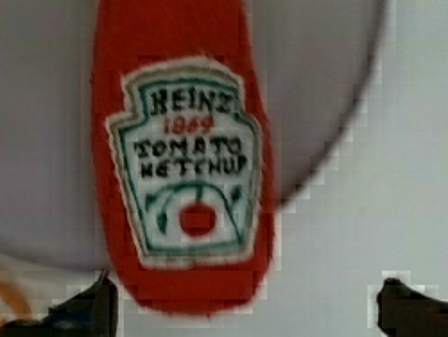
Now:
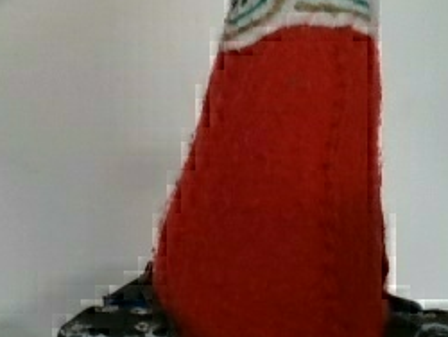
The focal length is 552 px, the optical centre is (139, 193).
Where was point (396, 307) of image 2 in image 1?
on the gripper
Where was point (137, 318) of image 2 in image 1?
on the gripper
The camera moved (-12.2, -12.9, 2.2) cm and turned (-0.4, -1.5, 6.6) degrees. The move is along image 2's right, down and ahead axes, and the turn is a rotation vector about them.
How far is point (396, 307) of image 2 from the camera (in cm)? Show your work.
Match in image 1: it moves with the camera, so can't triangulate
Depth ≈ 14.2 cm
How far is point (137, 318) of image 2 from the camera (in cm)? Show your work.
Match in image 1: it moves with the camera, so can't triangulate
Depth ≈ 12.8 cm
